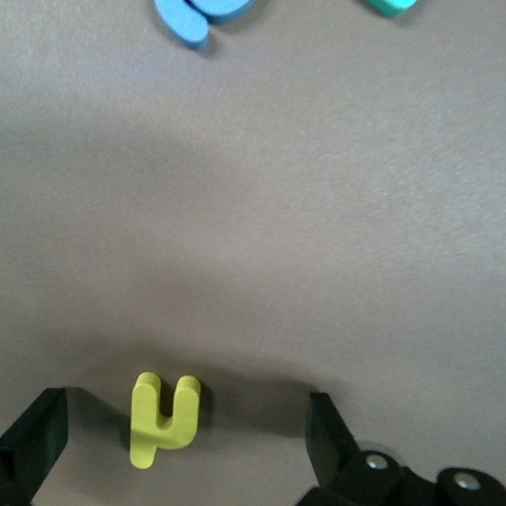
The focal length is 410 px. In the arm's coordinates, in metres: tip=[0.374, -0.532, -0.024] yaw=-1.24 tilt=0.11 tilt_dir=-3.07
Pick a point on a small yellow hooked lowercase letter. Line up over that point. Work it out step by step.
Small yellow hooked lowercase letter: pixel (154, 431)
Where the gripper would land: (187, 412)
Gap right in the image ≈ -0.009 m
Gap up in the image ≈ 0.006 m, ignoring height (the point only appears below the landing spot because of the viewpoint)
Image right, in the arm's axes = (cos(yaw), sin(yaw)) = (cos(-1.24), sin(-1.24)) = (0.325, -0.946)
Image up, in the arm's axes = (-sin(yaw), cos(yaw)) = (0.946, 0.325)
Move = gap right × image right + gap up × image up = -0.009 × (0.325, -0.946) + 0.006 × (0.946, 0.325) = (0.003, 0.010) m
New position = tip + move = (0.374, -0.532) + (0.003, 0.010) = (0.377, -0.522) m
Distance to move = √(0.003² + 0.010²) = 0.010 m
Lined up already (within 0.02 m)? 0.010 < 0.02, so yes
